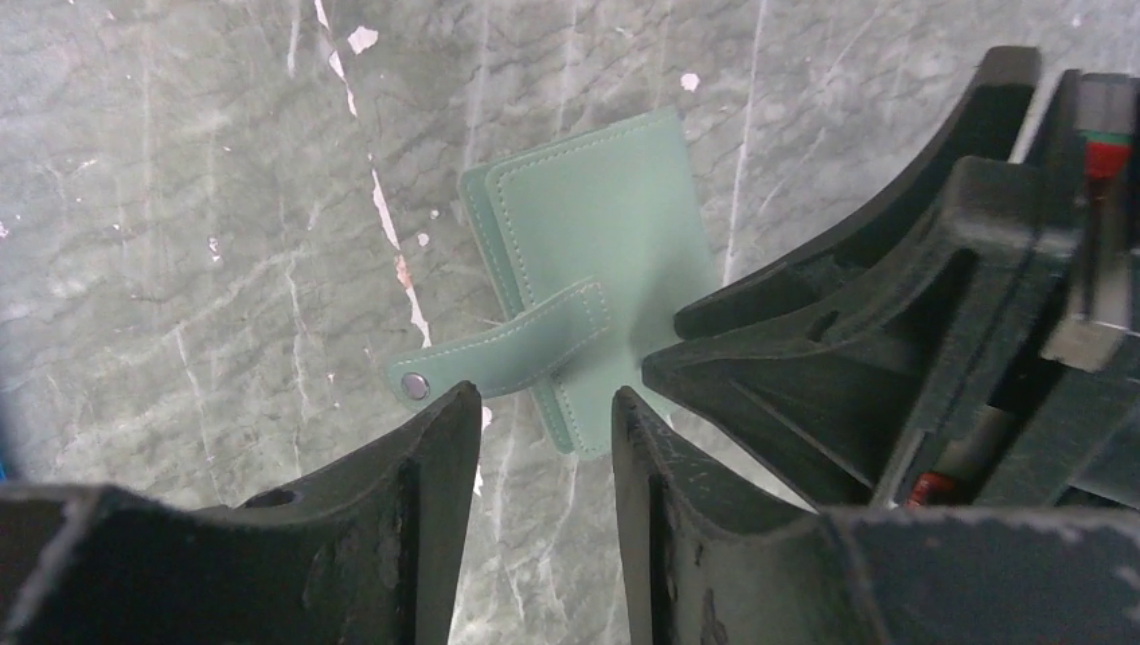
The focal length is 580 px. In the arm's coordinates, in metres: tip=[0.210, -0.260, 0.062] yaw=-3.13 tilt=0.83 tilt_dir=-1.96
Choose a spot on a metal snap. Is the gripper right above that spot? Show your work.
Metal snap: pixel (416, 387)
Going straight down, the gripper lands at: (507, 368)
Offset right in the image ≈ -0.025 m
Offset up in the image ≈ -0.008 m
Image right, in the arm's axes = (cos(yaw), sin(yaw)) = (cos(-3.13), sin(-3.13)) = (-1.000, -0.012)
Image up, in the arm's axes = (-sin(yaw), cos(yaw)) = (0.012, -1.000)
Move = offset right * image right + offset up * image up = -0.025 * (-1.000, -0.012) + (-0.008) * (0.012, -1.000) = (0.025, 0.008) m
New position = tip + move = (0.210, -0.260) + (0.025, 0.008) = (0.235, -0.252) m
Length of the move = sqrt(0.025^2 + 0.008^2) = 0.026 m
Lined up (within 0.02 m)? 0.026 >= 0.02, so no
